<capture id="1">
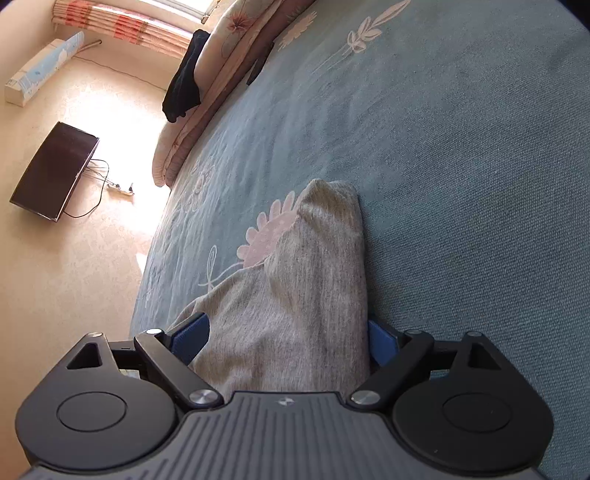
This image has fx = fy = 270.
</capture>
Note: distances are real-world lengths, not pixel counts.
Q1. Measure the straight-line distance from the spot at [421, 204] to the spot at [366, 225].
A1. Straight line: 41 millimetres.

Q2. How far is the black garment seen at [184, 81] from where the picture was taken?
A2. Depth: 820 millimetres.

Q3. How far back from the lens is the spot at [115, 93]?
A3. About 1779 millimetres.

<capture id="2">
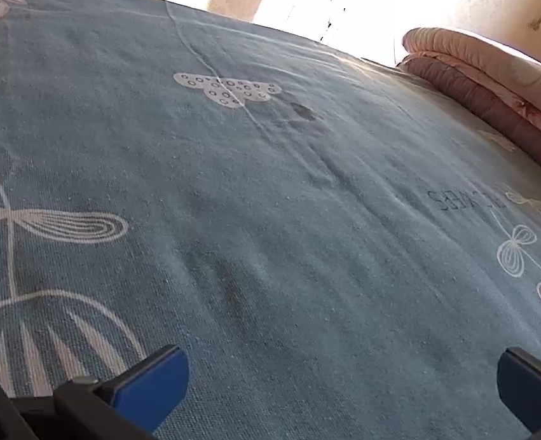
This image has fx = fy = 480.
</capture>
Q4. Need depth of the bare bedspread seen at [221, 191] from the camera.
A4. 333 millimetres or so.

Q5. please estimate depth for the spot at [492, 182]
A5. Somewhere near 585 millimetres.

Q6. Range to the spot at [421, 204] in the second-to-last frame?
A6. I'd say 145 millimetres.

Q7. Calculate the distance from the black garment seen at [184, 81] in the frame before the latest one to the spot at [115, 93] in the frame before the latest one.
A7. About 1701 millimetres.

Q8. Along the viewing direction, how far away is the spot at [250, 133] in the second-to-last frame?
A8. Looks like 451 millimetres.

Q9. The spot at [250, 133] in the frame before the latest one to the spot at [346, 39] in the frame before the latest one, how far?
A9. They're about 235 millimetres apart.

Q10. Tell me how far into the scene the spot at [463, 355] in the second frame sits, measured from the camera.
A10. The spot at [463, 355] in the second frame sits about 278 millimetres away.

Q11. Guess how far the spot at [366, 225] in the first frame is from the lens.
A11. Maybe 176 millimetres.

